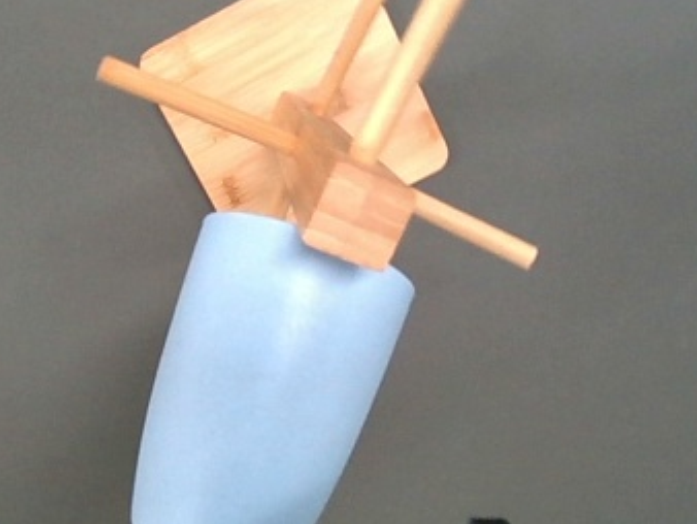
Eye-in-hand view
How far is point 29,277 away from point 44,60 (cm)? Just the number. 15.2
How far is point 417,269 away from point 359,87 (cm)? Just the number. 13.7
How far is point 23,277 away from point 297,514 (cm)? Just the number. 37.5
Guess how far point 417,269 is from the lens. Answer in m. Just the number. 0.587
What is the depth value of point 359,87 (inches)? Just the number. 21.3
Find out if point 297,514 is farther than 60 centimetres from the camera no
